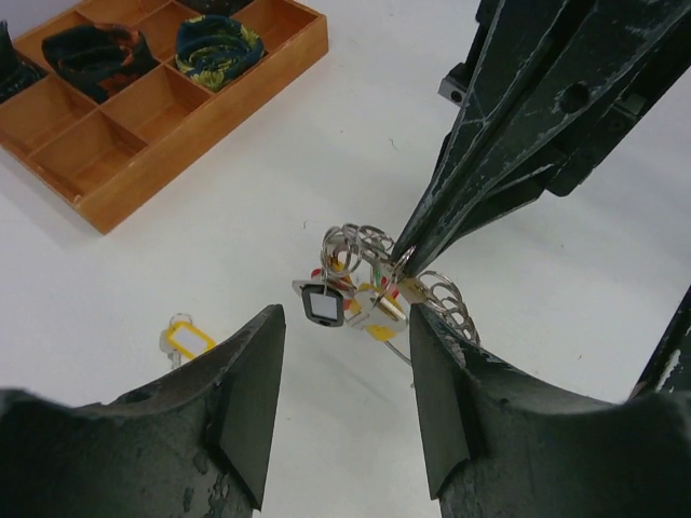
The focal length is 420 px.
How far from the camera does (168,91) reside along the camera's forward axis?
0.467 metres

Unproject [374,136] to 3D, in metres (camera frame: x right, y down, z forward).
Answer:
(0.024, -0.132, 0.458)

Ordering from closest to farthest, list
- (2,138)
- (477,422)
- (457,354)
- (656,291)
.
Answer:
(477,422) → (457,354) → (656,291) → (2,138)

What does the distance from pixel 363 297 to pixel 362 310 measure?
1.0 centimetres

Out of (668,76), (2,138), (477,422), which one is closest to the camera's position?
(477,422)

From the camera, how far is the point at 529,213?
40.9cm

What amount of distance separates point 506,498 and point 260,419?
2.52 inches

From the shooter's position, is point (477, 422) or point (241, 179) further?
point (241, 179)

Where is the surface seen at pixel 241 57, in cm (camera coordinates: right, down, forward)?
(-12.2, -22.0, 46.0)

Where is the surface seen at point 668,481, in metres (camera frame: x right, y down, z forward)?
(0.025, 0.018, 0.033)

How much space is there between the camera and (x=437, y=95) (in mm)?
488

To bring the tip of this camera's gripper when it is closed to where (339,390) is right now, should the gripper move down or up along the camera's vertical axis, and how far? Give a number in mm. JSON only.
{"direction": "down", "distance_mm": 85}

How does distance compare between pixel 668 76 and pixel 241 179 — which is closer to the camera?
pixel 668 76

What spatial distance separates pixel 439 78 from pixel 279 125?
20.2cm

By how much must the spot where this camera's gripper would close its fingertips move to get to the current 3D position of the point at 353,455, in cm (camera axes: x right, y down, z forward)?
(0.3, 12.6, 15.9)

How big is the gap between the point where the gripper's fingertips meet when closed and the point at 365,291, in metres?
0.038

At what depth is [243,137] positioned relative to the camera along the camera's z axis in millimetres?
460

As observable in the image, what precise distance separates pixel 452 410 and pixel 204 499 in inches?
1.93

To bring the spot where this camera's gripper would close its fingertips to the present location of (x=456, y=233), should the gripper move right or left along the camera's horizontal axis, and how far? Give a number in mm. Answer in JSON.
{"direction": "right", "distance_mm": 45}

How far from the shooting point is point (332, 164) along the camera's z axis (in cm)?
44.0

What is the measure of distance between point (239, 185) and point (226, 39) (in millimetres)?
172

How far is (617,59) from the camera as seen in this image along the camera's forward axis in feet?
0.392

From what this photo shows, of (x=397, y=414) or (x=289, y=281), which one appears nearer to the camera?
(x=397, y=414)

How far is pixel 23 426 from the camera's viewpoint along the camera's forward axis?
0.035 meters

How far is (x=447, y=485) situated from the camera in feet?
0.303

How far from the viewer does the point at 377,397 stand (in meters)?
0.328

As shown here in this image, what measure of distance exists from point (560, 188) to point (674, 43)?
6.3 cm
